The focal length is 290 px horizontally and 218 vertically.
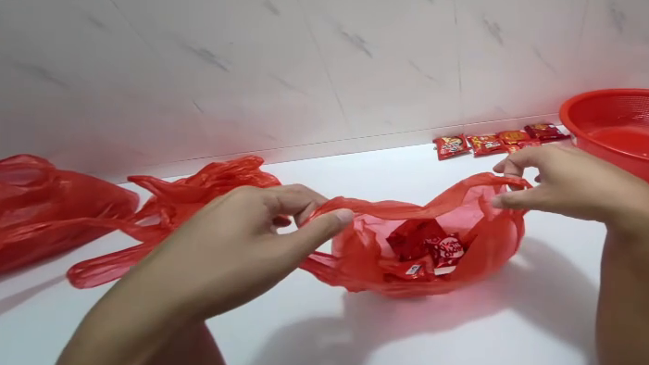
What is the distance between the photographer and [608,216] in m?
0.165

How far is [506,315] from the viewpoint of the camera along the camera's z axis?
351 millimetres

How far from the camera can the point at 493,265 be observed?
321 mm

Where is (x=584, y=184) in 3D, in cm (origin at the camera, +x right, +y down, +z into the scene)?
(18.2, 1.1, 17.1)

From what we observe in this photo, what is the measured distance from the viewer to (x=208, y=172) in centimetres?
70.9

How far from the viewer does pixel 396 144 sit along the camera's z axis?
68.7cm

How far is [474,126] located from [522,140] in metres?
0.123

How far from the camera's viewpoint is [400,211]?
0.317 meters

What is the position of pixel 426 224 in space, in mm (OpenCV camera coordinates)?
(146, 86, 446)

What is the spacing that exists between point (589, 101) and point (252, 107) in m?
0.680

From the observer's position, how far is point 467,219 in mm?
433

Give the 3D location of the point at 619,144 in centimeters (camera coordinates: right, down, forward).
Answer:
(58.2, -7.7, 43.5)

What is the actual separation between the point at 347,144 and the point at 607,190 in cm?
59.0

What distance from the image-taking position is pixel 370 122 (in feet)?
2.109

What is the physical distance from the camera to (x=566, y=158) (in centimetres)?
18.7
